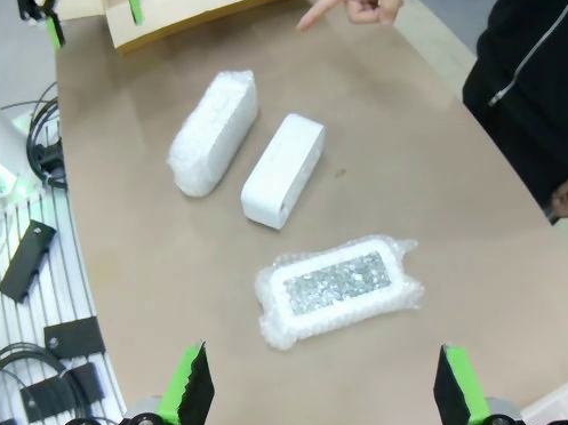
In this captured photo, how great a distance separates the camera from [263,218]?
48.2 centimetres

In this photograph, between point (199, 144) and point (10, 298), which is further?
point (10, 298)

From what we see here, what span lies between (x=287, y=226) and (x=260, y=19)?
411 mm

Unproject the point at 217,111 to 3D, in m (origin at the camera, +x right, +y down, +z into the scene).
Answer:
(-0.082, -0.125, 0.499)

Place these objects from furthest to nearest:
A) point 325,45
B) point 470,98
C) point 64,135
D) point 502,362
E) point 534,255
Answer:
point 470,98 → point 325,45 → point 64,135 → point 534,255 → point 502,362

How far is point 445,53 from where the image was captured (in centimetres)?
187.1

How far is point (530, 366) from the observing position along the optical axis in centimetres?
41.5

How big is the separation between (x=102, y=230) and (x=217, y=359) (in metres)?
0.232

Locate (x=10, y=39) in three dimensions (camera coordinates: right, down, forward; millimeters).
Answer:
(-1774, -1144, 2124)

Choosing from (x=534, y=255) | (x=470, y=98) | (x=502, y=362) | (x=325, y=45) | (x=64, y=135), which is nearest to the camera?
(x=502, y=362)

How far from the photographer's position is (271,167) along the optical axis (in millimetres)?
466

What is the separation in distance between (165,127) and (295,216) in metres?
0.242

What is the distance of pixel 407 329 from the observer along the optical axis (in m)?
0.445

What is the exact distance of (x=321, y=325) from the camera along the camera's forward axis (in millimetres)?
404

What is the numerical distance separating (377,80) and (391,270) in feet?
1.087

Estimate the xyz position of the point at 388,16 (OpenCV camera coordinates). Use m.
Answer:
(0.126, -0.244, 0.465)

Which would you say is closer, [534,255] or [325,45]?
[534,255]

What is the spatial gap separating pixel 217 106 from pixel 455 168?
1.080 ft

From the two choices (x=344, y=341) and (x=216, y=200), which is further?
(x=216, y=200)

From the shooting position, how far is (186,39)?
0.679 meters

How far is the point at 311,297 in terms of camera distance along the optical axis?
414 millimetres

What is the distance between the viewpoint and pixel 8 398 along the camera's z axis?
540 mm

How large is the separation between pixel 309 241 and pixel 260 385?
179 mm
